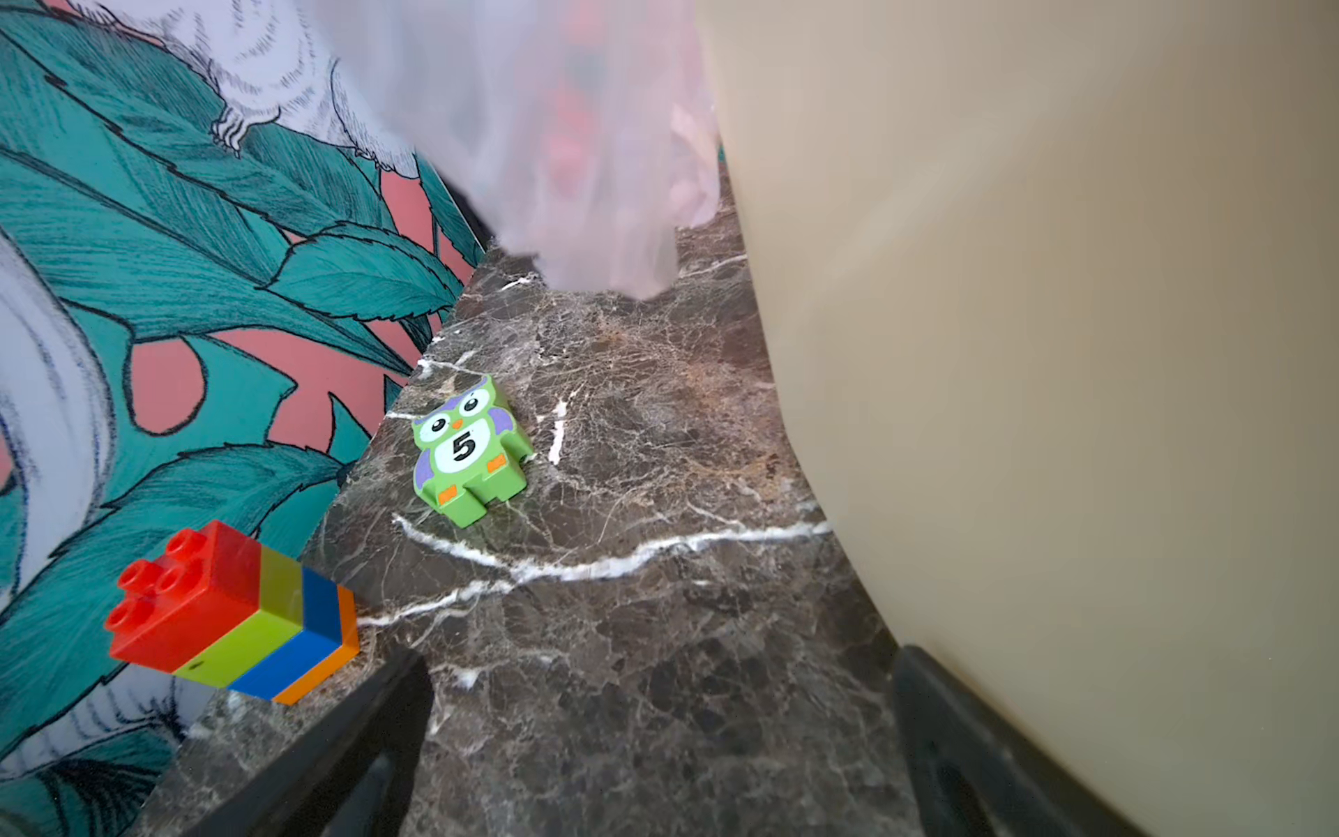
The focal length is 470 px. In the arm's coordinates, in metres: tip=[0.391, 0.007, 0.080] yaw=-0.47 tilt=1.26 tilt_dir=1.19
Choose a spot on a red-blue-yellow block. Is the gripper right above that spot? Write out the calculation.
Red-blue-yellow block: pixel (232, 616)
Spot straight below the gripper: (715, 749)
Error right in the image ~ -0.155 m
Error up in the image ~ 0.037 m
Image right, in the arm's axes = (cos(yaw), sin(yaw)) = (cos(-0.47), sin(-0.47)) = (0.892, -0.453)
Image up, in the arm's axes = (-sin(yaw), cos(yaw)) = (0.453, 0.892)
Move = error right * image right + error up * image up = -0.155 * (0.892, -0.453) + 0.037 * (0.453, 0.892) = (-0.121, 0.103) m
Goal = tip + move = (0.391, 0.007) + (-0.121, 0.103) = (0.270, 0.110) m
Length of the move = sqrt((-0.121)**2 + 0.103**2) = 0.159 m
Lined up (within 0.02 m)? 0.159 >= 0.02, so no
